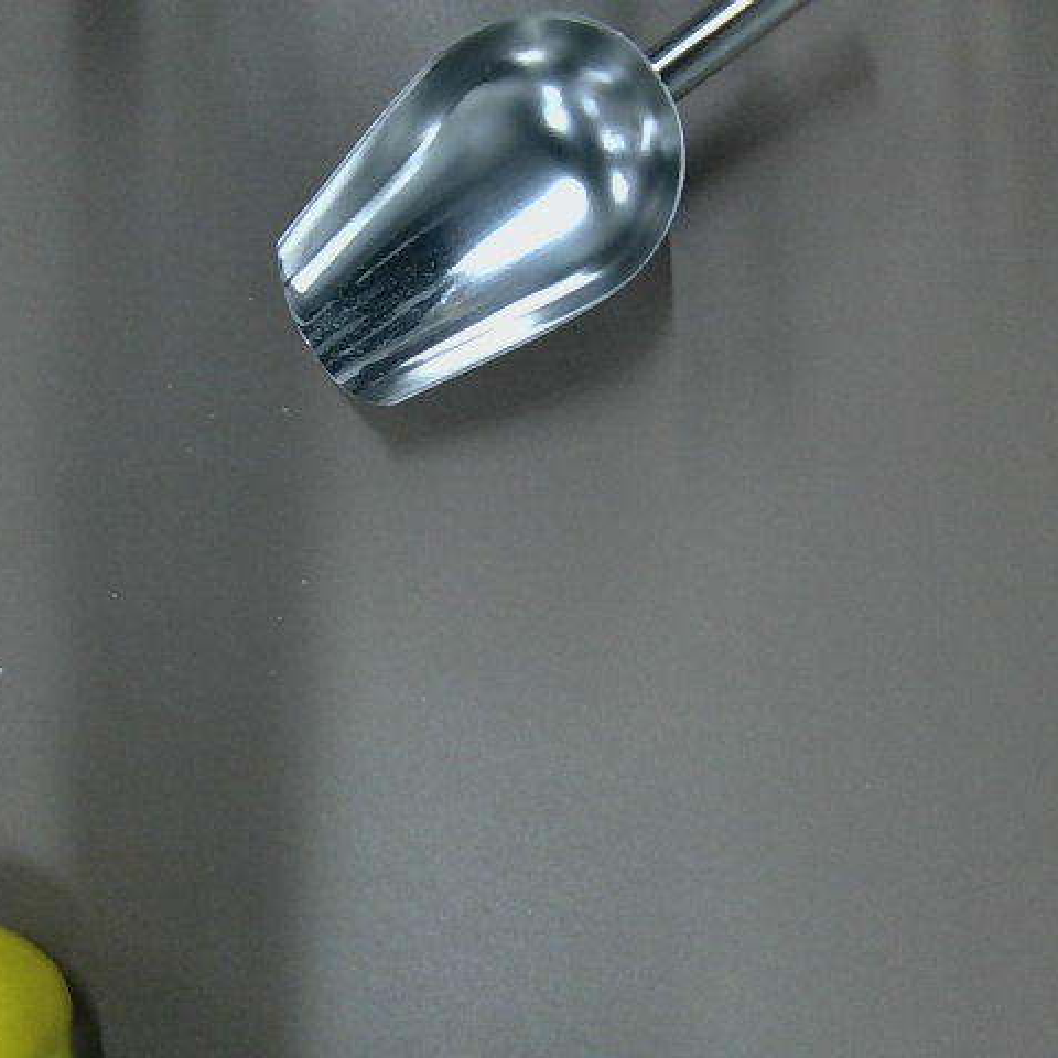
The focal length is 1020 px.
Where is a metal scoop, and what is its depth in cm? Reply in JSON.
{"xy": [490, 210], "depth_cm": 34.3}
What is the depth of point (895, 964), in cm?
37.0
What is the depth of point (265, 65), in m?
0.372
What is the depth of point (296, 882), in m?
0.376
